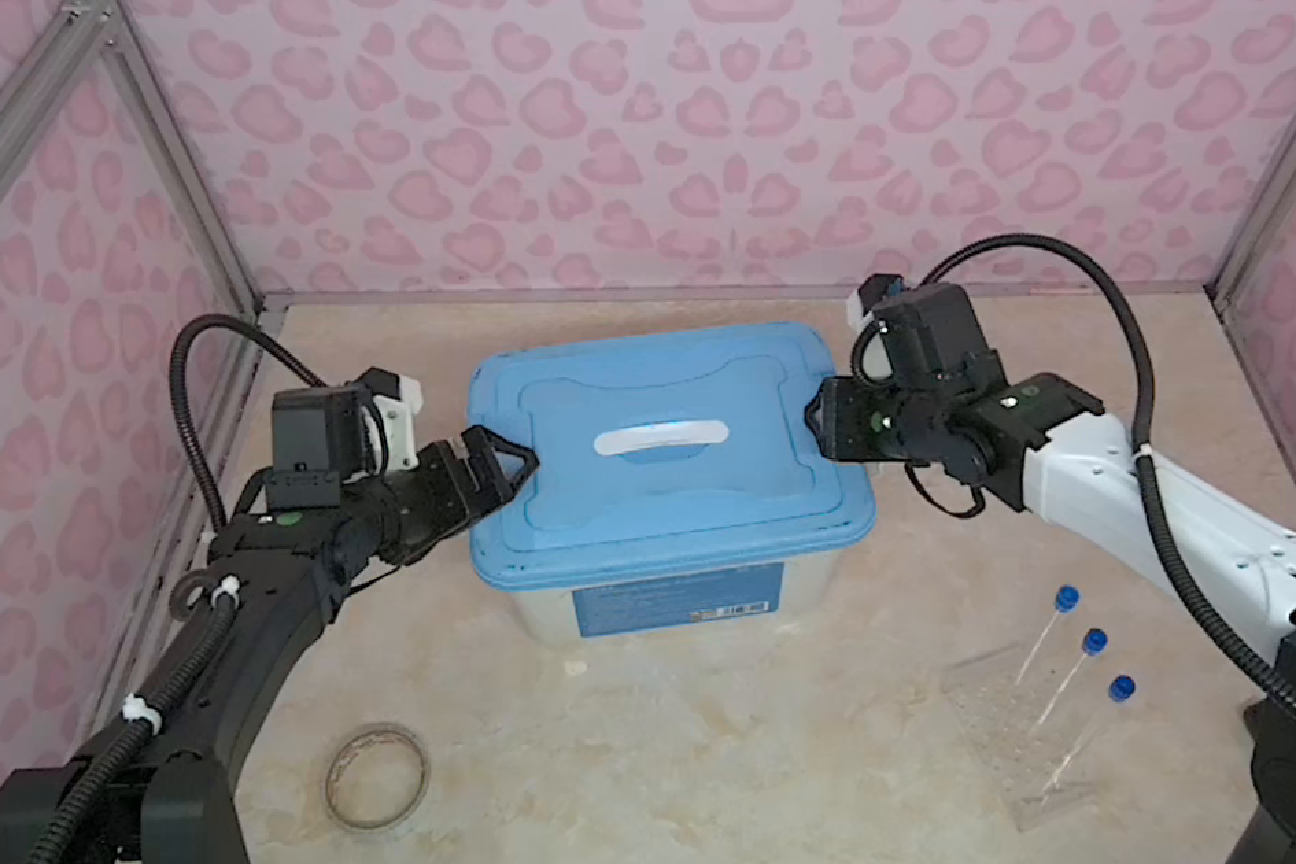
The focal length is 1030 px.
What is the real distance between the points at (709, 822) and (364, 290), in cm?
75.4
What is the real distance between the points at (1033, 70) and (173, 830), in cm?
97.9
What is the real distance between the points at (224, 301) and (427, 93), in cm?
38.7
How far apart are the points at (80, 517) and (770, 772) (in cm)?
67.2
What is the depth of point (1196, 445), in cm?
109.6
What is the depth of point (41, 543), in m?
0.904
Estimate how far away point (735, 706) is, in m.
0.909
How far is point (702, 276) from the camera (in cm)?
125.0
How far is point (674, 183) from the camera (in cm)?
114.8
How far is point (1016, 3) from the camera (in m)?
0.987
